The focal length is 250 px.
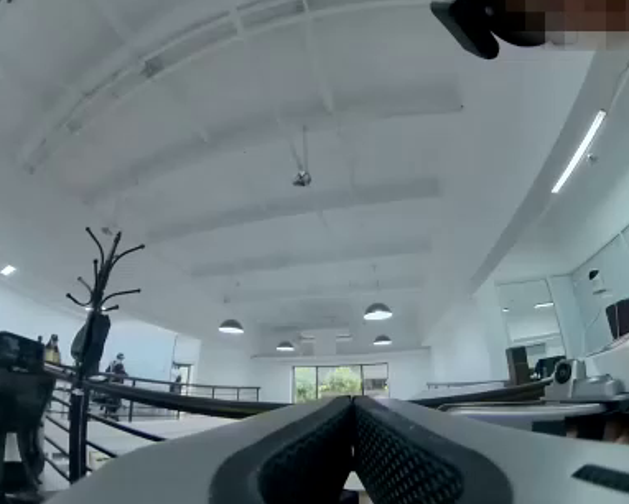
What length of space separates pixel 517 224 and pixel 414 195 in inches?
77.07

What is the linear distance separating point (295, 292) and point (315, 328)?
1968 millimetres

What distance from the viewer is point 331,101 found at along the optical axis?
9.185 ft

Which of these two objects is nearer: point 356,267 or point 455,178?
point 455,178

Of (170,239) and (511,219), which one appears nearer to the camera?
(511,219)

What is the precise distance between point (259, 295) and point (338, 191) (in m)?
4.112

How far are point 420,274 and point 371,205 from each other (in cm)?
273.0

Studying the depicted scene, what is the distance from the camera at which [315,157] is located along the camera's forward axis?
11.623ft

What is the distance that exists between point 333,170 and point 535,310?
4.236m

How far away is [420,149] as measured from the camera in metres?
3.208

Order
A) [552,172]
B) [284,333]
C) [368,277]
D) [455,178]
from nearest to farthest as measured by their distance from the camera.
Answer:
[552,172], [455,178], [368,277], [284,333]

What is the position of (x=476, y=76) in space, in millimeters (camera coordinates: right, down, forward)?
(1751, -2077, 2211)

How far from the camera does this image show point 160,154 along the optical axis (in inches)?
132.77

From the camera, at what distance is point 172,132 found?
10.118ft

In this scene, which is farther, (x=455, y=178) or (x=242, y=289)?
(x=242, y=289)

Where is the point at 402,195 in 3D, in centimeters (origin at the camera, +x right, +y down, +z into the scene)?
(146.0, -98.5, 401.3)

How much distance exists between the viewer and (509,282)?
146.62 inches

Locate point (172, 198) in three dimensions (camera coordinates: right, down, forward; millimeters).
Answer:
(-2517, -972, 4208)

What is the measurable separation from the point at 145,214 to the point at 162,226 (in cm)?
43.4

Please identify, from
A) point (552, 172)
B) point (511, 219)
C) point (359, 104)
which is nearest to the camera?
point (552, 172)

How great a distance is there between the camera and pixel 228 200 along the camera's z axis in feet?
14.057

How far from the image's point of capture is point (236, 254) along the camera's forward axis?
224.86 inches

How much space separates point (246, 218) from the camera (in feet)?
15.289
